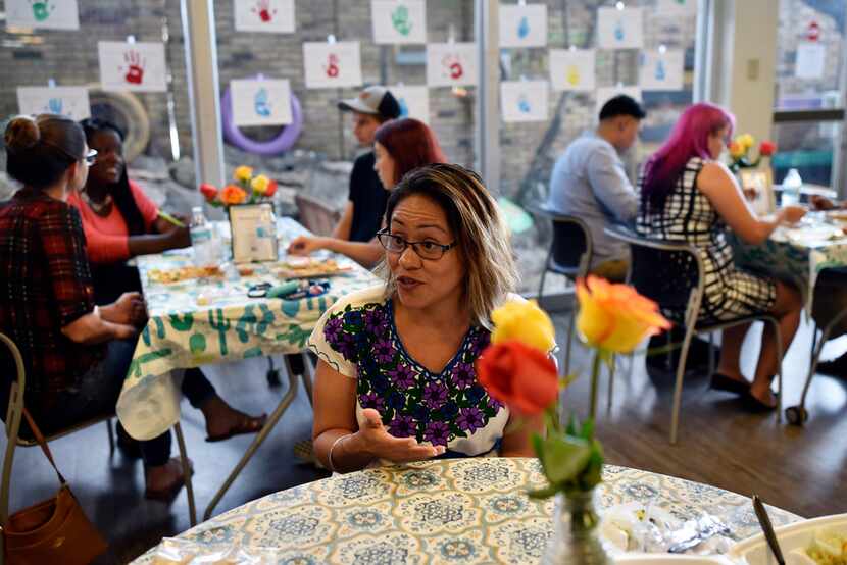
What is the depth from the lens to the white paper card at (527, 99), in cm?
481.6
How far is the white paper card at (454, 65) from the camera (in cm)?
466.4
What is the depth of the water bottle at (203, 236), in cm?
297.1
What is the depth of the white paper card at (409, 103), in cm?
464.5
